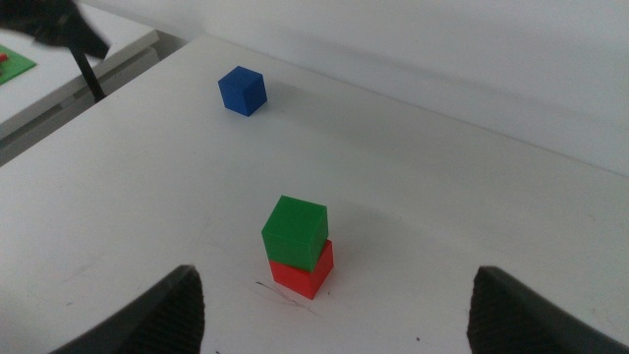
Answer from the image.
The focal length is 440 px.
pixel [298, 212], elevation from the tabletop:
10.6 centimetres
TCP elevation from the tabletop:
33.1 centimetres
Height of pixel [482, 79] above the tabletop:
7.2 centimetres
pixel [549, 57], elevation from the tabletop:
12.7 centimetres
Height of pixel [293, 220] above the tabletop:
10.5 centimetres
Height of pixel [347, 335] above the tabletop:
0.0 centimetres
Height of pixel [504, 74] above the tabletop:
8.8 centimetres
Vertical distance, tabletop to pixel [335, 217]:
0.0 centimetres
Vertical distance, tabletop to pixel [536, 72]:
10.3 centimetres
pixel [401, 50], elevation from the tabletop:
8.4 centimetres
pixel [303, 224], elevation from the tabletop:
10.6 centimetres
